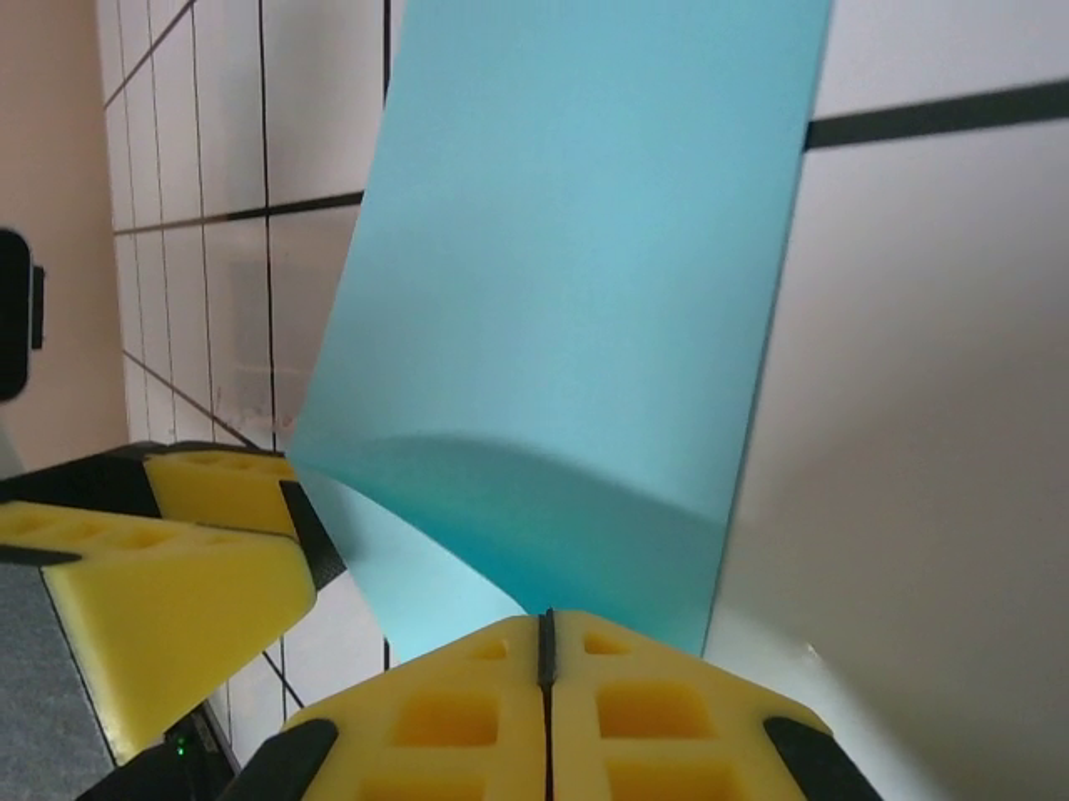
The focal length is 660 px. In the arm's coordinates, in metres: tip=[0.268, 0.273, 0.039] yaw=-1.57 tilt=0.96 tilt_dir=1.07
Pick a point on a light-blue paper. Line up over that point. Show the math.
Light-blue paper: pixel (521, 438)
Spot straight below the gripper: (673, 606)
Gap right in the image ≈ -0.035 m
Gap up in the image ≈ 0.027 m
Image right, in the arm's axes = (cos(yaw), sin(yaw)) = (cos(-1.57), sin(-1.57)) = (0.001, -1.000)
Image up, in the arm's axes = (-sin(yaw), cos(yaw)) = (1.000, 0.001)
Move = gap right × image right + gap up × image up = -0.035 × (0.001, -1.000) + 0.027 × (1.000, 0.001) = (0.027, 0.035) m
Goal = tip + move = (0.268, 0.273) + (0.027, 0.035) = (0.295, 0.308) m
Length of the move = √(0.027² + 0.035²) = 0.044 m
Lined up already (within 0.02 m)? 0.044 ≥ 0.02, so no
